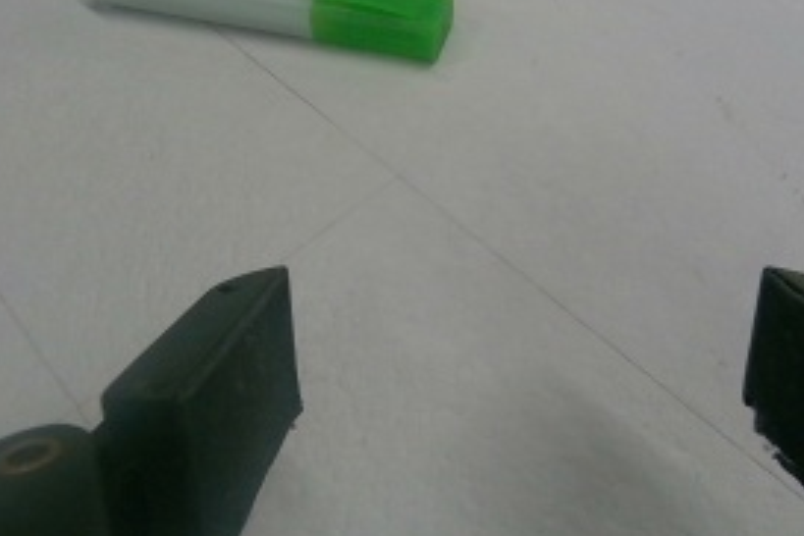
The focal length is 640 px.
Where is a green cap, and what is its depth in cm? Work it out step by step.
Position in the image: (381, 13)
Endpoints: (315, 2), (448, 25)
Size in pixels = √((448 − 315)² + (25 − 2)²) = 135 px
True size ≈ 4.1 cm
Distance = focal length × true size ÷ size in pixels = 640 × 4.1 ÷ 135 = 19.4 cm
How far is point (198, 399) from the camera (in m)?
0.067
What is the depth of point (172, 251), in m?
0.160
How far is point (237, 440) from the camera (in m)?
0.076
